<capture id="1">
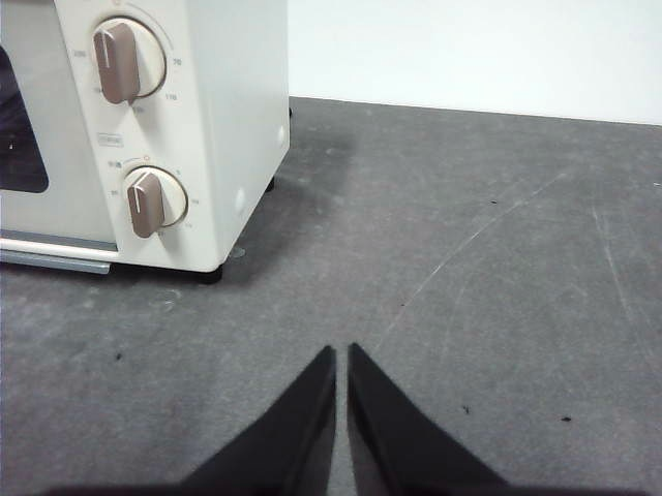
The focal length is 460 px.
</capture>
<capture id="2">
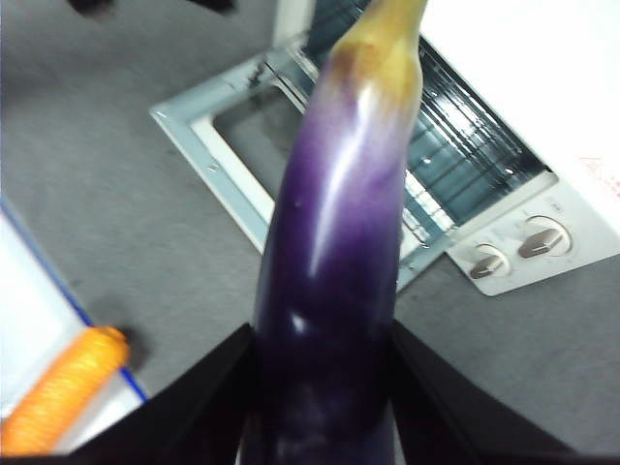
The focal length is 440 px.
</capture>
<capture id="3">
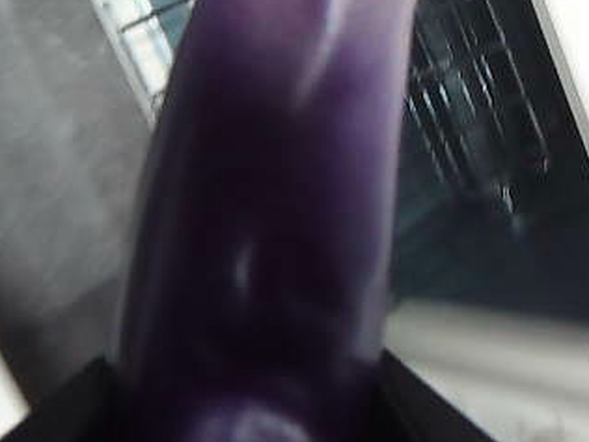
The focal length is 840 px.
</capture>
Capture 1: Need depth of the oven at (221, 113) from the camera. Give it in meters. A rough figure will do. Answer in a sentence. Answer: By my estimate, the oven at (221, 113) is 0.26m from the camera.
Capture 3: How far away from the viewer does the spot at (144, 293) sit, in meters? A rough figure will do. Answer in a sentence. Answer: The picture puts the spot at (144, 293) at a depth of 0.10m.
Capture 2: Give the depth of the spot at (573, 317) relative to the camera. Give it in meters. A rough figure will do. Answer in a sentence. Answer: The spot at (573, 317) is at a depth of 0.49m.
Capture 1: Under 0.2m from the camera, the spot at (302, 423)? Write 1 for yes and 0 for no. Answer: 1
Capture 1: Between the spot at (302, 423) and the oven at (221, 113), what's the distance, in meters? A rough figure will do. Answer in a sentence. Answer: The actual distance between the spot at (302, 423) and the oven at (221, 113) is close to 0.21m.
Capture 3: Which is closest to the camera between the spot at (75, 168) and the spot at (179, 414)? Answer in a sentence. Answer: Weighing the spot at (75, 168) against the spot at (179, 414) for camera distance, the nearer is the spot at (179, 414).
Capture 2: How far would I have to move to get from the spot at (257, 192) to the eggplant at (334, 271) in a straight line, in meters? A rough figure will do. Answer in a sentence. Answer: Measured in 3D, the distance from the spot at (257, 192) to the eggplant at (334, 271) is 0.36m.
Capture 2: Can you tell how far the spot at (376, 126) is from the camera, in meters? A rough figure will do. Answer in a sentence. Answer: The estimated depth of the spot at (376, 126) from the camera is 0.09m.
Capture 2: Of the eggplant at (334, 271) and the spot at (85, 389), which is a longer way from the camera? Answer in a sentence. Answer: When the eggplant at (334, 271) and the spot at (85, 389) are compared by camera distance, the farther is the spot at (85, 389).
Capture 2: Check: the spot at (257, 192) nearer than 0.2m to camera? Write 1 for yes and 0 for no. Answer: 0
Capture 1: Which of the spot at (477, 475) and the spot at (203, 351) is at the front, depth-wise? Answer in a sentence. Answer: When the spot at (477, 475) and the spot at (203, 351) are compared by distance to the camera, the closer is the spot at (477, 475).
